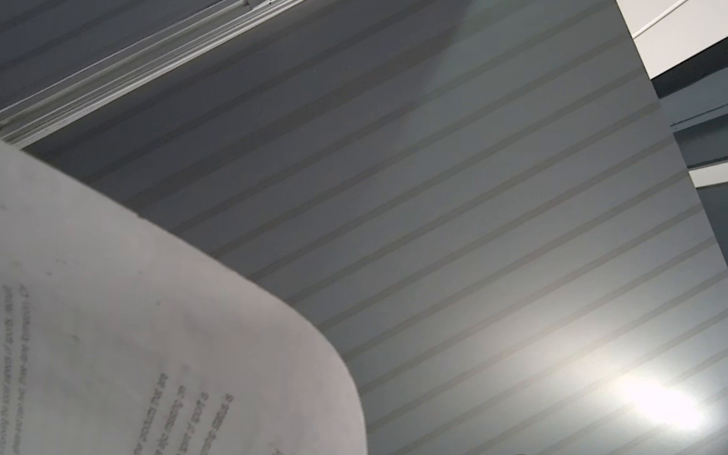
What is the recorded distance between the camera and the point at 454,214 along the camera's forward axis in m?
0.666

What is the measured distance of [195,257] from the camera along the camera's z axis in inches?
3.58

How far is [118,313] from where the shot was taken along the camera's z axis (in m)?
0.095

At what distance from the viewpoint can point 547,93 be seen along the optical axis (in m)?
0.680

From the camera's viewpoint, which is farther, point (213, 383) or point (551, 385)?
point (551, 385)

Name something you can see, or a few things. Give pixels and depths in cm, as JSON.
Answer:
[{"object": "paper", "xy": [54, 359], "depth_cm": 10.3}]

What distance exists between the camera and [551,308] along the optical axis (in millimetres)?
666

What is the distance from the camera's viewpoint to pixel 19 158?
0.093m

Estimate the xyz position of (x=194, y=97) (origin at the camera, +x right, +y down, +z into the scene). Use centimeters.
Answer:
(-25.9, -18.3, 66.0)

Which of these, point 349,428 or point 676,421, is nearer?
point 349,428

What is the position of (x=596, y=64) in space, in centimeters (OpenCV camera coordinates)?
(36.4, -23.6, 68.5)

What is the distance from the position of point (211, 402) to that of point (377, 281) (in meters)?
0.567

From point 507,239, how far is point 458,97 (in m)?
0.221

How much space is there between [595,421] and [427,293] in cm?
33.9

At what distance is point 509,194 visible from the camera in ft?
2.201

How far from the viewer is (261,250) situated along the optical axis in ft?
2.141

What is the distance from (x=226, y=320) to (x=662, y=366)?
2.619 ft
